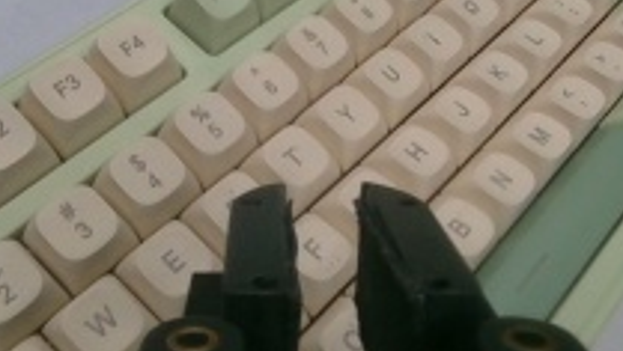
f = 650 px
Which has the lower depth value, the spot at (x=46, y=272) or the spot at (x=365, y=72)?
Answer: the spot at (x=46, y=272)
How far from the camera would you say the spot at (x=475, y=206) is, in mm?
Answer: 156 mm
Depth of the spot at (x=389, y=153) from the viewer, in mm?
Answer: 158 mm
